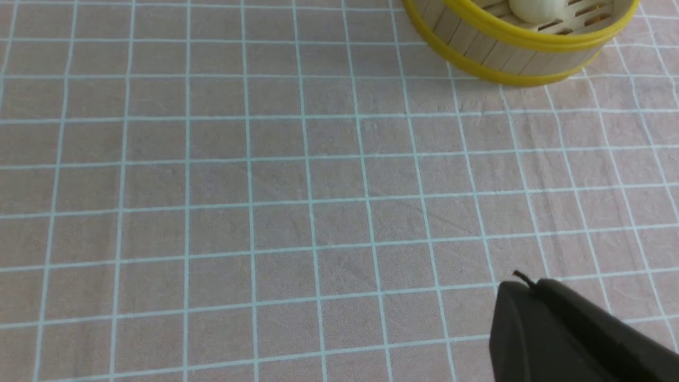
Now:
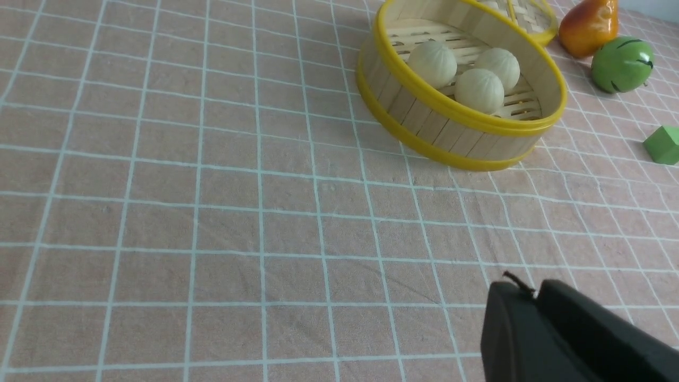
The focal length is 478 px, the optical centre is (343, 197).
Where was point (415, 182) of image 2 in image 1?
[461, 109]
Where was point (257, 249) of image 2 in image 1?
[305, 197]
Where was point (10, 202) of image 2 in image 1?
[92, 173]
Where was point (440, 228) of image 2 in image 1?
[485, 158]
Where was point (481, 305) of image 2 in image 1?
[523, 234]
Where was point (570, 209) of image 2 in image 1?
[635, 118]
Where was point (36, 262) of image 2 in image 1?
[122, 225]
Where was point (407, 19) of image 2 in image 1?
out of view
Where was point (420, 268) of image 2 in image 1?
[462, 202]
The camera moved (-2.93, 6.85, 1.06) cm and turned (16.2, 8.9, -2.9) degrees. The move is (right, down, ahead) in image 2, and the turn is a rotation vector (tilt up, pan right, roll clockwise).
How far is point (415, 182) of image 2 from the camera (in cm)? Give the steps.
Match in image 1: (461, 109)
Lens distortion: small
Without the rotation = (461, 109) rotated by (-16.2, -8.9, 2.9) degrees = (384, 250)
Disparity in y = 250 - 182 = 68 px
Pixels from centre = 250 - 197 = 53 px
Depth = (focal length × move down - pixels from centre × move ahead) / disparity = (478 × 6.85 - 53 × 1.06) / 68 = (3274.3 - 56.18) / 68 = 3218.12 / 68 = 47.3 cm
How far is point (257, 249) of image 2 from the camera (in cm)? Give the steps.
Match in image 1: (305, 197)
Lens distortion: small
Without the rotation = (305, 197) rotated by (-16.2, -8.9, 2.9) degrees = (222, 334)
Disparity in y = 334 - 249 = 85 px
Pixels from centre = 334 - 197 = 137 px
Depth = (focal length × move down - pixels from centre × move ahead) / disparity = (478 × 6.85 - 137 × 1.06) / 85 = (3274.3 - 145.22) / 85 = 3129.08 / 85 = 36.8 cm
